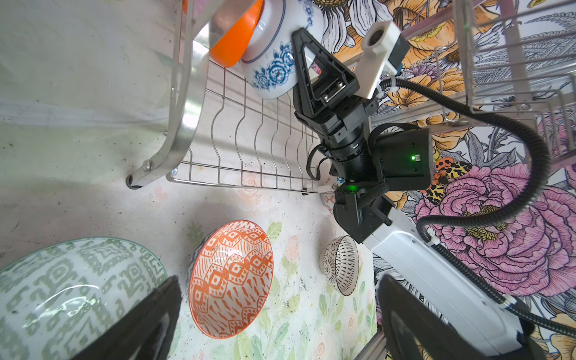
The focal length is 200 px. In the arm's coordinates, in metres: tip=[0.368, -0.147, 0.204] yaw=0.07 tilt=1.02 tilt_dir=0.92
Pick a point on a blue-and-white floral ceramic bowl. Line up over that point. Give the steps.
Blue-and-white floral ceramic bowl: at (274, 70)
Where the gripper would land: (148, 252)
Offset right in the picture ≈ 0.061 m
Offset up in the picture ≈ 0.181 m
Picture right, in the arm's axes = (cos(yaw), sin(yaw)) = (cos(0.07), sin(0.07)) = (0.998, 0.070)
Picture up, in the arm's axes = (-sin(yaw), cos(yaw)) = (-0.070, 0.998)
Move = offset right × picture right + offset up × picture up = 0.061 × (0.998, 0.070) + 0.181 × (-0.070, 0.998) = (0.048, 0.185) m
New position = tip + move = (0.368, -0.147) + (0.048, 0.185) = (0.416, 0.038) m
Distance to move = √(0.048² + 0.185²) = 0.191 m
Lined up before the move (within 0.02 m)? 0.191 ≥ 0.02, so no
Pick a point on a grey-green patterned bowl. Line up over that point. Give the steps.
Grey-green patterned bowl: at (62, 296)
Where the gripper would land: (148, 252)
Offset right in the picture ≈ -0.062 m
Offset up in the picture ≈ -0.025 m
Picture right, in the arm's axes = (cos(yaw), sin(yaw)) = (cos(0.07), sin(0.07)) = (0.998, 0.070)
Picture up, in the arm's axes = (-sin(yaw), cos(yaw)) = (-0.070, 0.998)
Move = offset right × picture right + offset up × picture up = -0.062 × (0.998, 0.070) + (-0.025) × (-0.070, 0.998) = (-0.060, -0.029) m
New position = tip + move = (0.368, -0.147) + (-0.060, -0.029) = (0.308, -0.176) m
Distance to move = √((-0.060)² + (-0.029)²) = 0.067 m
Lined up before the move (within 0.02 m)? 0.067 ≥ 0.02, so no
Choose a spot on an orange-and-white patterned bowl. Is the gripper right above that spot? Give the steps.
Orange-and-white patterned bowl: at (230, 277)
Where the gripper would land: (148, 252)
Offset right in the picture ≈ 0.101 m
Offset up in the picture ≈ -0.039 m
Picture right, in the arm's axes = (cos(yaw), sin(yaw)) = (cos(0.07), sin(0.07)) = (0.998, 0.070)
Picture up, in the arm's axes = (-sin(yaw), cos(yaw)) = (-0.070, 0.998)
Move = offset right × picture right + offset up × picture up = 0.101 × (0.998, 0.070) + (-0.039) × (-0.070, 0.998) = (0.104, -0.032) m
New position = tip + move = (0.368, -0.147) + (0.104, -0.032) = (0.472, -0.179) m
Distance to move = √(0.104² + (-0.032)²) = 0.109 m
Lined up (within 0.02 m)? 0.109 ≥ 0.02, so no
